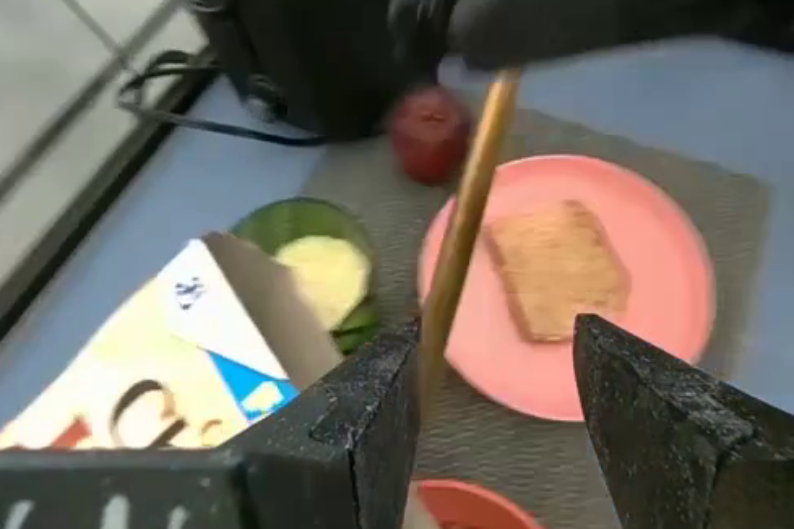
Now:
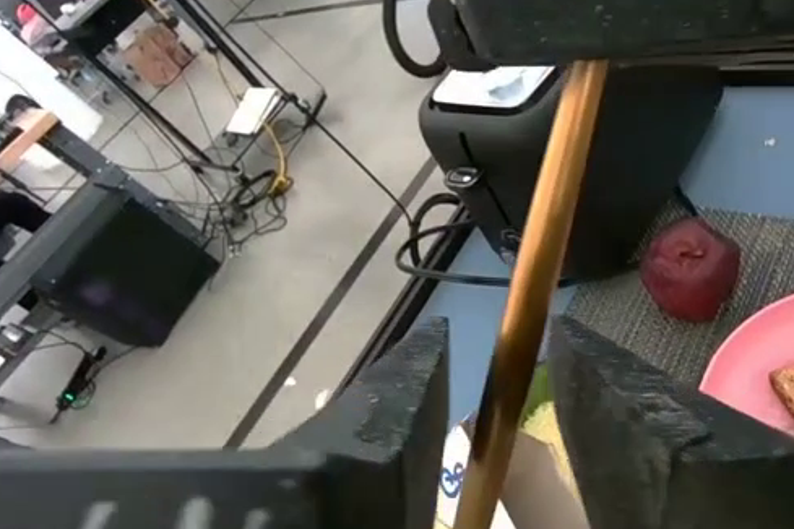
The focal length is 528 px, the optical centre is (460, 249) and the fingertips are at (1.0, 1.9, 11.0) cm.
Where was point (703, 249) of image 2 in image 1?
[445, 113]
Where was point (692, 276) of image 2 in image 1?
[433, 136]
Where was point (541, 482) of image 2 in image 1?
[288, 300]
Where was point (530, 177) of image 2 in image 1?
[288, 21]
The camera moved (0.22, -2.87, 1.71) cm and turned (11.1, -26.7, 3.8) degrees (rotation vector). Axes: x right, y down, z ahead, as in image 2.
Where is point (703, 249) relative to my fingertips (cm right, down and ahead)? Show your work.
Same point in image 1: (445, 113)
Lens distortion: small
Corrected for the turn = (445, 113) rotated by (-11.1, 26.7, -3.8) degrees = (697, 205)
Shift in y = 205 − 249 = -44 px
Pixels from centre = 205 − 249 = -44 px
Depth = (focal length × move down − pixels from centre × move ahead) / shift = (528 × (-2.87) − (-44) × 1.71) / (-44) = (-1515.36 − (-75.24)) / (-44) = -1440.12 / (-44) = 32.7 cm
Right of the camera ≈ 15.2 cm
Down from the camera ≈ 0.0 cm
Offset = (right, down, depth) − fingertips = (15.2, 0.0, 32.7) − (1.0, 1.9, 11.0) = (14.2, -1.9, 21.7) cm
Would closing now pinch that exact spot? no
